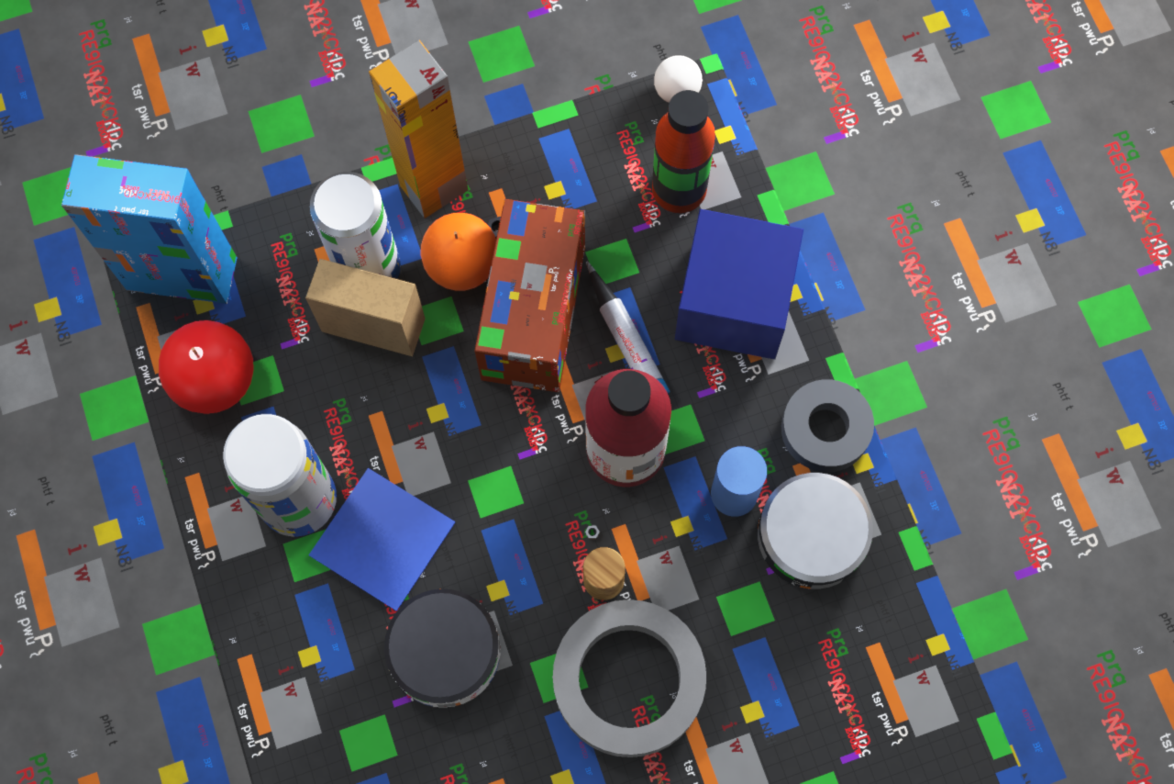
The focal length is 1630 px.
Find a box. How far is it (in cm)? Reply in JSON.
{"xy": [366, 307], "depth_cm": 124.0}
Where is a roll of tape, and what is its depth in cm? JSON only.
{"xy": [837, 403], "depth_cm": 127.7}
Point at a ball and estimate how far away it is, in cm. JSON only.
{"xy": [677, 77], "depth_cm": 134.1}
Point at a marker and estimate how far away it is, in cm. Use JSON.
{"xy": [624, 329], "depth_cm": 129.7}
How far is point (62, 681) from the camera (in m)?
2.046
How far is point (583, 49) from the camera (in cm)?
230.8
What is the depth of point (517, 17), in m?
2.323
